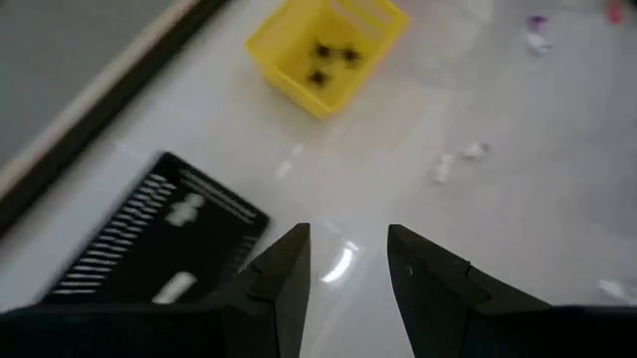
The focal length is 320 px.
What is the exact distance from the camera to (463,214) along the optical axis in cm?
37.0

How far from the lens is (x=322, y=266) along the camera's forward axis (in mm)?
328

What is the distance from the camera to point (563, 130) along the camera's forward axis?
42.5 cm

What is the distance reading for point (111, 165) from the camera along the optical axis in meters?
0.311

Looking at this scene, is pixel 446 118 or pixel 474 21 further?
pixel 474 21

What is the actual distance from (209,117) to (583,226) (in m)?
0.466

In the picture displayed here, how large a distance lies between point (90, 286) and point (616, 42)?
73.7 centimetres

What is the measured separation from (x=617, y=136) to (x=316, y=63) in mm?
428

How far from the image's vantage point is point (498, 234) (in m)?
0.373

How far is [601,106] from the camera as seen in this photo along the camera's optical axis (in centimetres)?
44.7

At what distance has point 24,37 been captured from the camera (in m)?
1.076

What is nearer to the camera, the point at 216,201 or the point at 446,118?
the point at 216,201

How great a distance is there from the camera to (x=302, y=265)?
3.27 inches

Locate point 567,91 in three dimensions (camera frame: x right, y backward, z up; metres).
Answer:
(0.341, -0.441, 0.125)

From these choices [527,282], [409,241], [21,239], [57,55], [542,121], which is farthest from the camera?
[57,55]

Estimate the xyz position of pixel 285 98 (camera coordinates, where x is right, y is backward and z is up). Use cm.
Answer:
(-4.0, -36.0, 9.3)

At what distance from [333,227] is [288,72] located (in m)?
0.180
